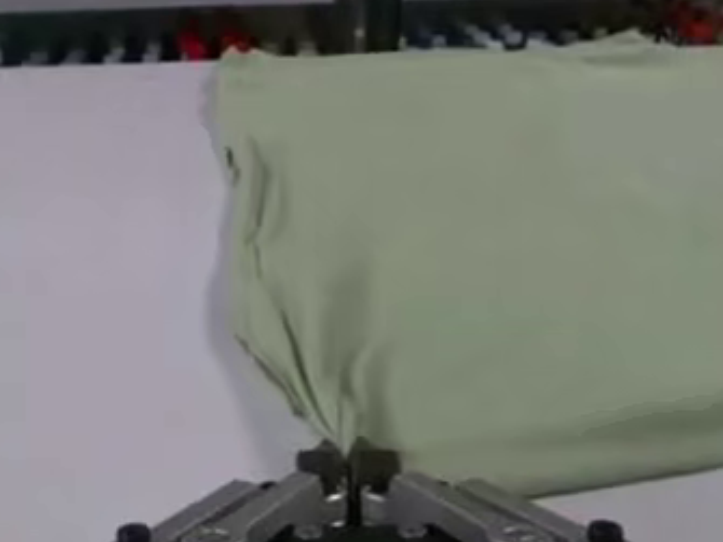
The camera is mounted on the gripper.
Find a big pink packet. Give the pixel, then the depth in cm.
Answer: I don't see a big pink packet.
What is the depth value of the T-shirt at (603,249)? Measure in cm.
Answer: From the viewpoint of this photo, the T-shirt at (603,249) is 36.9 centimetres away.
